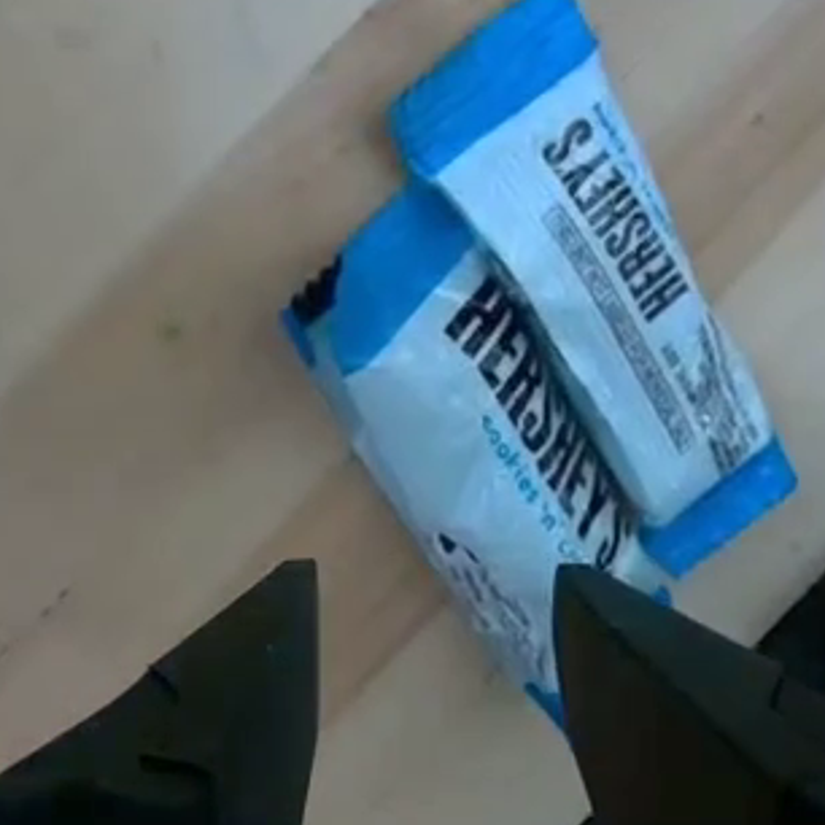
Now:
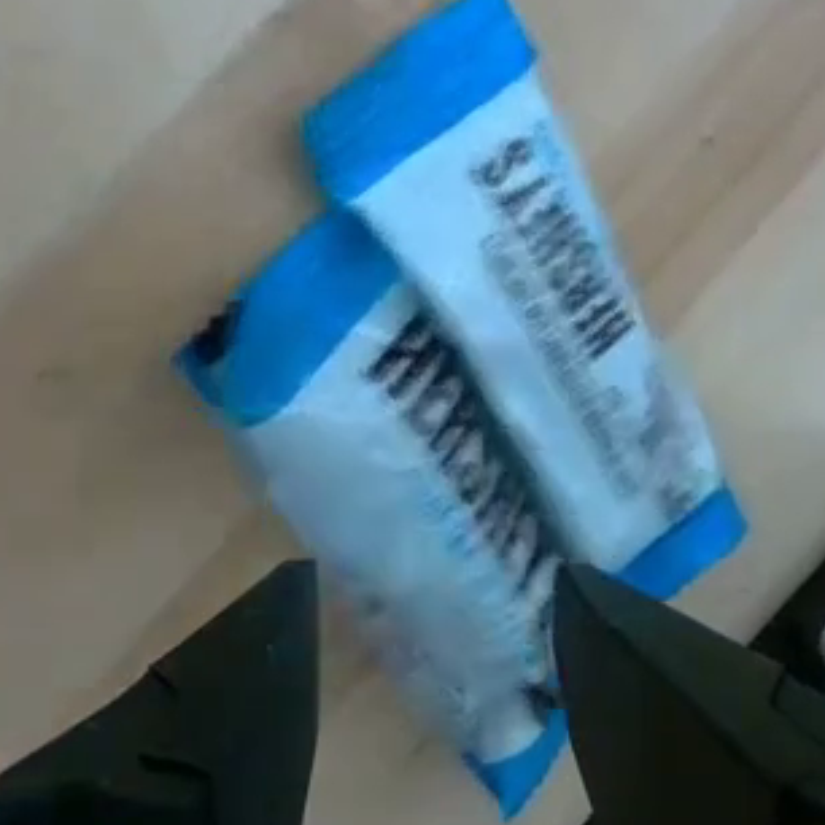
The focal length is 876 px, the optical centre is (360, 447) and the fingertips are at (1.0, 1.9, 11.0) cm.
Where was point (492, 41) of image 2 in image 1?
[556, 32]
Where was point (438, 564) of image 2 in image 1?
[505, 506]
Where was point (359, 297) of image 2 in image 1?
[439, 263]
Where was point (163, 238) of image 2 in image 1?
[269, 210]
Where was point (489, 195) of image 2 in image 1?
[552, 171]
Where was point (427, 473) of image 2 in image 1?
[496, 422]
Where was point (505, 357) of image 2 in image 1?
[567, 317]
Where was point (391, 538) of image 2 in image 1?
[464, 481]
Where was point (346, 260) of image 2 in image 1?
[427, 229]
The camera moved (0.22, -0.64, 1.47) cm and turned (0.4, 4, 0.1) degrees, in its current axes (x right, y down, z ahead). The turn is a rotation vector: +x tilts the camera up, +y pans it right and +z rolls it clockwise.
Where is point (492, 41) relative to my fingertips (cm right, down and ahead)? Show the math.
Same point in image 1: (556, 32)
Lens distortion: small
Corrected for the turn = (556, 32) rotated by (-0.4, -4, -0.1) degrees = (491, 44)
Parallax in y = 44 − 41 = 3 px, too small to triangulate
Depth by eye ≈ 10.6 cm
Right of the camera = (x − centre x) × depth / focal length = (492 − 360) × 10.6 / 876 = 1.6 cm
Down from the camera = (y − centre y) × depth / focal length = (41 − 447) × 10.6 / 876 = -4.9 cm
Offset = (right, down, depth) − fingertips = (1.6, -4.9, 10.6) − (1.0, 1.9, 11.0) = (0.6, -6.8, -0.4) cm
Would the fingertips close on that exact spot? no
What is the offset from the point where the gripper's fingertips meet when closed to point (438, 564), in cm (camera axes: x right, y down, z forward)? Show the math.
Same point in image 1: (505, 506)
Lens distortion: small
Corrected for the turn = (505, 506) rotated by (-0.4, -4, -0.1) degrees = (443, 511)
Parallax in y = 511 − 564 = -53 px
Pixels from centre = 511 − 447 = 64 px
Depth = (focal length × move down − pixels from centre × move ahead) / parallax = (876 × (-0.64) − 64 × 1.47) / (-53) = (-560.64 − 94.08) / (-53) = -654.72 / (-53) = 12.4 cm
Right of the camera = (x − centre x) × depth / focal length = (438 − 360) × 12.4 / 876 = 1.1 cm
Down from the camera = (y − centre y) × depth / focal length = (564 − 447) × 12.4 / 876 = 1.7 cm
Offset = (right, down, depth) − fingertips = (1.1, 1.7, 12.4) − (1.0, 1.9, 11.0) = (0.1, -0.2, 1.4) cm
Would the fingertips close on that exact spot? maybe
